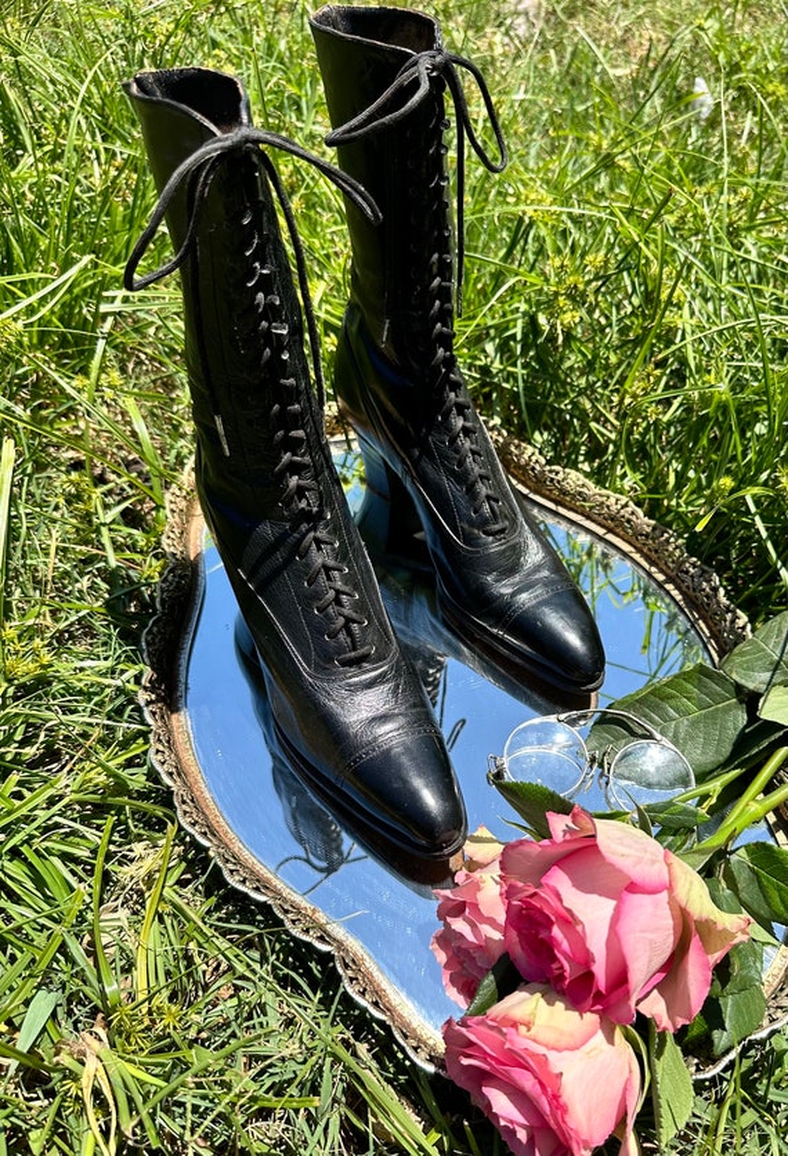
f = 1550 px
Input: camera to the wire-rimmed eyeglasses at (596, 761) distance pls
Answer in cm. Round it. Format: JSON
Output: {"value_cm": 75}
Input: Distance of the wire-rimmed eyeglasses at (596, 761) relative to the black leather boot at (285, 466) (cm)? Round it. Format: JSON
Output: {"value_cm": 21}
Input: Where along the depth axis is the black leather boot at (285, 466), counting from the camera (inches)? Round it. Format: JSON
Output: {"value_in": 29}
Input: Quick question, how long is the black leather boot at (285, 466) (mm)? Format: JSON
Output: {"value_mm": 384}
